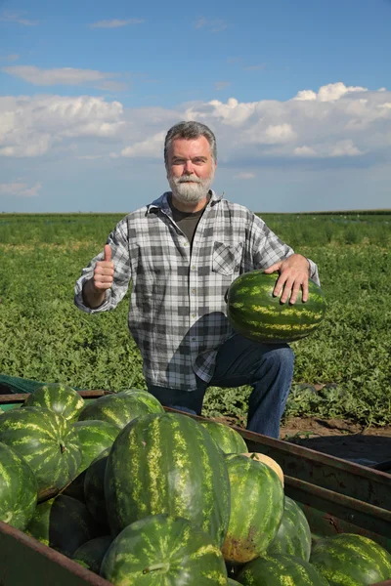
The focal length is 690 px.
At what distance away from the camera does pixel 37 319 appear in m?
10.9

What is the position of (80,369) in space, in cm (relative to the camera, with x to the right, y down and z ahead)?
(-132, 88, 791)

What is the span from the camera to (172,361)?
4.82 meters

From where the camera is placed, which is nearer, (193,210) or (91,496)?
(91,496)

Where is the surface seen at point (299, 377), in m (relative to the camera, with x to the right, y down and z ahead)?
(1.18, 0.96, 7.77)

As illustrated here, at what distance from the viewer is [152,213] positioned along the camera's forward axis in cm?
495

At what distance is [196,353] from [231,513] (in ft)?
8.61

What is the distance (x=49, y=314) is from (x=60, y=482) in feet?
29.3

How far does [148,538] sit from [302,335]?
2581 mm

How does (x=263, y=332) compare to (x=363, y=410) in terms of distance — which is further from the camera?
(x=363, y=410)

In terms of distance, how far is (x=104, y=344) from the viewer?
356 inches

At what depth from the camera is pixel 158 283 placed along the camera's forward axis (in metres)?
4.86

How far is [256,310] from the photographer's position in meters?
4.04

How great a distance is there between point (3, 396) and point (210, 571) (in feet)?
7.56

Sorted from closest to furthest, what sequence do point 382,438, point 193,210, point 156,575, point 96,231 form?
point 156,575
point 193,210
point 382,438
point 96,231

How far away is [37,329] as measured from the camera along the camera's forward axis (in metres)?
10.3

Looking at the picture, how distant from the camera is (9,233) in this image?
32.7m

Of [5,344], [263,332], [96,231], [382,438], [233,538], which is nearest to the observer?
[233,538]

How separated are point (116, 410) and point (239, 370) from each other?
6.20ft

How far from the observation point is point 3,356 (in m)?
8.51

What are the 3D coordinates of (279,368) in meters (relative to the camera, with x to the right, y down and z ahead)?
(0.54, 0.49, 4.42)

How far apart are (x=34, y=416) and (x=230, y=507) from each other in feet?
2.72

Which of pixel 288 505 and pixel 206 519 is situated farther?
pixel 288 505
